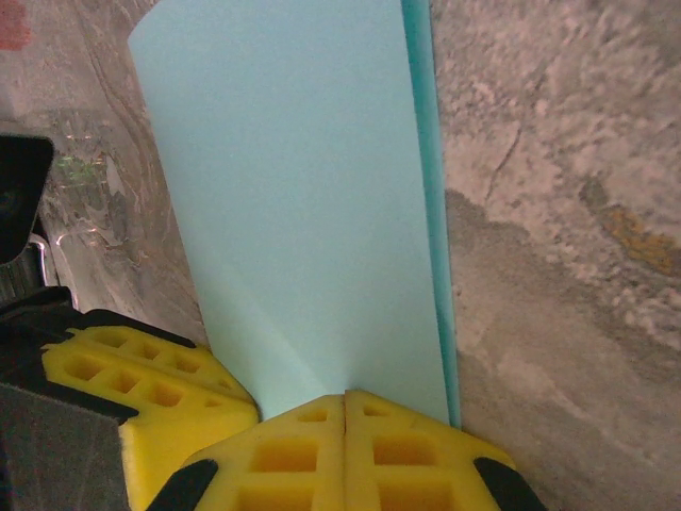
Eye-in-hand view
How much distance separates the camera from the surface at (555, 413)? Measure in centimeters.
6.0 cm
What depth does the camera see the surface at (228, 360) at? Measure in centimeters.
13.9 cm
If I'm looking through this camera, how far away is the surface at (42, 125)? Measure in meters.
0.265 m
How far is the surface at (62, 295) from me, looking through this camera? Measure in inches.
6.7 in
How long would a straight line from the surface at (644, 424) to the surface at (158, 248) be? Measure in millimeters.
158 mm
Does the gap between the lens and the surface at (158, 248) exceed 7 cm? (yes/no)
yes
